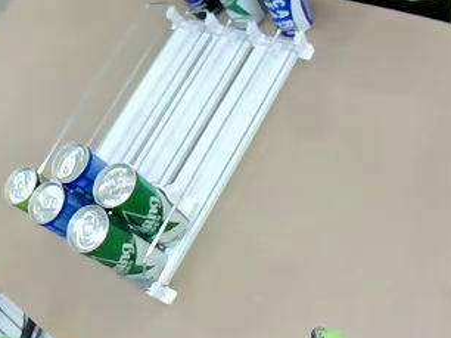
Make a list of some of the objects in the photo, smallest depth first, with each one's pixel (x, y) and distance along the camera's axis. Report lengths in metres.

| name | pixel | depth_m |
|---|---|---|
| green soda can | [92, 232] | 0.543 |
| green soda can | [142, 205] | 0.564 |
| blue soda can | [52, 205] | 0.585 |
| blue soda can | [74, 166] | 0.595 |
| green soda can | [19, 186] | 0.649 |
| white can rack | [192, 107] | 0.735 |

